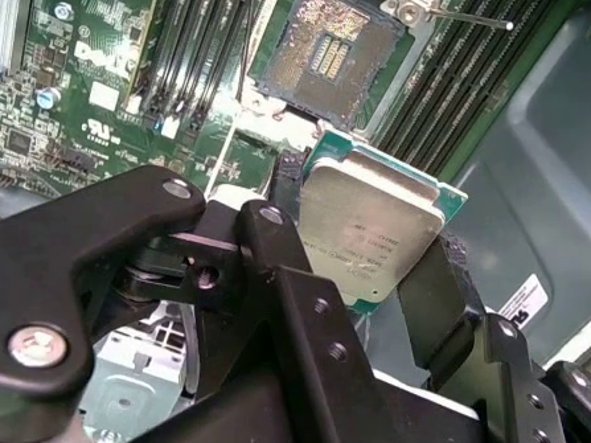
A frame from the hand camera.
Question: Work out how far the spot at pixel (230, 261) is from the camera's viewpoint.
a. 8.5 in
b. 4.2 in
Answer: b

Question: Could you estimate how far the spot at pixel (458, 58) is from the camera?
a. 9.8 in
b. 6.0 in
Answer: a

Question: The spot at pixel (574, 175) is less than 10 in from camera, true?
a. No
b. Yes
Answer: b

